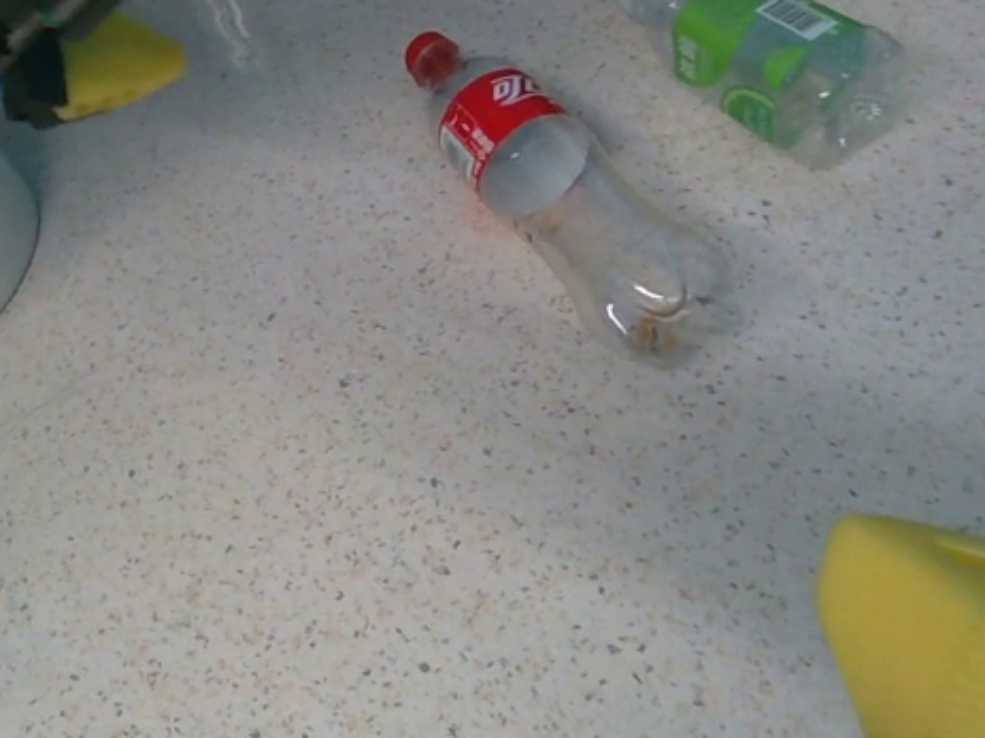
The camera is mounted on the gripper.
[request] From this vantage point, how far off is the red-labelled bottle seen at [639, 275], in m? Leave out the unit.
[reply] 0.357
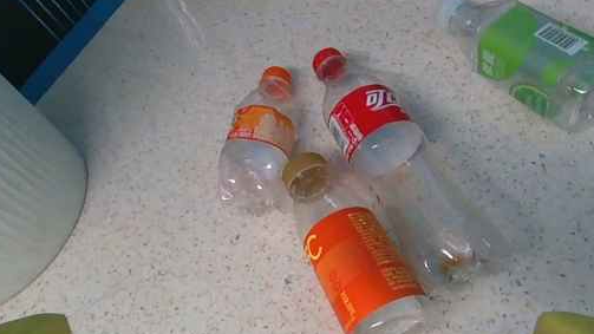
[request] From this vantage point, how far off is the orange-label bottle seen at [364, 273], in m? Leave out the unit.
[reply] 0.288
